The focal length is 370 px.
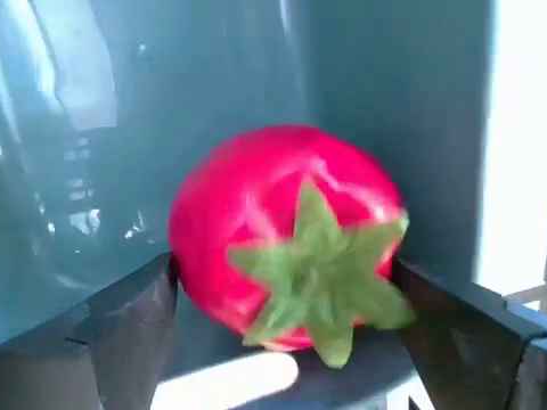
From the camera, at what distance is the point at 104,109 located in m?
0.135

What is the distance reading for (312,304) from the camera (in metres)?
0.093

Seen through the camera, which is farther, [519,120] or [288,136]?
[519,120]

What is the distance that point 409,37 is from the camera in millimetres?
106

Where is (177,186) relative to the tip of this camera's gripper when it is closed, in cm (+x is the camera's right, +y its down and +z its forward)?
(-4.4, -2.6, 4.0)

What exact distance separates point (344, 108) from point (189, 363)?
0.339 ft

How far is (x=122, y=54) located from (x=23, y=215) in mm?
71

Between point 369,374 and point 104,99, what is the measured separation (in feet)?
0.435

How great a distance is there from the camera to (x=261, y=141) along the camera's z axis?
0.096 metres

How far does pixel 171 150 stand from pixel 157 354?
0.276 ft

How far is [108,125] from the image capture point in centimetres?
13.6

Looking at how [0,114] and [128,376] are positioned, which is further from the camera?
[0,114]

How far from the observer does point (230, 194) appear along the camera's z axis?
0.089m

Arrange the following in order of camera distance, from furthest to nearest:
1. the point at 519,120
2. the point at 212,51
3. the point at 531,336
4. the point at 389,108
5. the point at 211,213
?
the point at 519,120 → the point at 212,51 → the point at 389,108 → the point at 211,213 → the point at 531,336

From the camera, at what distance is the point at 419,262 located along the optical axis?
123 millimetres

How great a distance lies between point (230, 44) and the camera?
14.2 cm

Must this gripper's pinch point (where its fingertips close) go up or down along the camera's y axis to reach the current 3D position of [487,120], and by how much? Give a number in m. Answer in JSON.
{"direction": "up", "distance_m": 0.040}

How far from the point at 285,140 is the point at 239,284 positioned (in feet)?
0.125

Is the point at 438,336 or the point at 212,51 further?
the point at 212,51

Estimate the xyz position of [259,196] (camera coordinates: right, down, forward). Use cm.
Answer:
(-0.4, -0.2, 9.0)

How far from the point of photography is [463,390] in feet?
0.248

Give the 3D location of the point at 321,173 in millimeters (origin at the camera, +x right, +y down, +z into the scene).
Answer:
(12, -8, 93)

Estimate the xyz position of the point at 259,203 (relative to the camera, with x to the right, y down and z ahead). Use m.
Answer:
(-0.004, 0.000, 0.090)

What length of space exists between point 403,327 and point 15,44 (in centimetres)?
15.1

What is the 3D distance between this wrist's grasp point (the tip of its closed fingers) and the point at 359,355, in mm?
41

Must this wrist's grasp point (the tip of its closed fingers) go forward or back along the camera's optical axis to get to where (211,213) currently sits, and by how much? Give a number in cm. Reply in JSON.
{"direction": "back", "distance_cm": 2.0}

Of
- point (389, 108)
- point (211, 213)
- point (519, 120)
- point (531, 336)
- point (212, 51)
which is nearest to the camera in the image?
point (531, 336)
